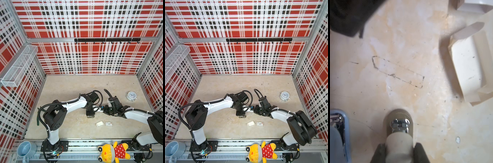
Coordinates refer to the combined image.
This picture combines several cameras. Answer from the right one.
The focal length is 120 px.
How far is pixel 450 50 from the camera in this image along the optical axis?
0.391 feet

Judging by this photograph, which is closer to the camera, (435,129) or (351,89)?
(351,89)

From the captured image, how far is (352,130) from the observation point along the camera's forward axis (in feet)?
0.41

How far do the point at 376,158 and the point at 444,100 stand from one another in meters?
0.09

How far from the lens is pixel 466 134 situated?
0.15 metres

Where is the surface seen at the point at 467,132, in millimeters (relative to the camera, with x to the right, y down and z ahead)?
(64, 56, 148)

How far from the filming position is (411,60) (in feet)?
0.40

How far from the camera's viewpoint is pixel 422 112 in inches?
5.30

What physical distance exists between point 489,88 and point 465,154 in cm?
7.9

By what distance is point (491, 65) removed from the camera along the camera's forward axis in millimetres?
128

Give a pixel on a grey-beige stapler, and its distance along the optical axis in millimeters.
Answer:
[398, 124], 117 millimeters

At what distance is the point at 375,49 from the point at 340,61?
36 mm

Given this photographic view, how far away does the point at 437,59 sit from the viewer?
0.415 feet

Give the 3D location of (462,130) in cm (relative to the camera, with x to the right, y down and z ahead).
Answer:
(5.8, 5.2, 14.6)

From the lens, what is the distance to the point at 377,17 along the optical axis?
4.35 inches

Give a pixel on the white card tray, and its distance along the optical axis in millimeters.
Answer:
(470,64), 133 millimeters

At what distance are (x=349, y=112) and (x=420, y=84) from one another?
0.08m

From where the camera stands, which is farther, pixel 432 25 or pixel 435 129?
pixel 435 129
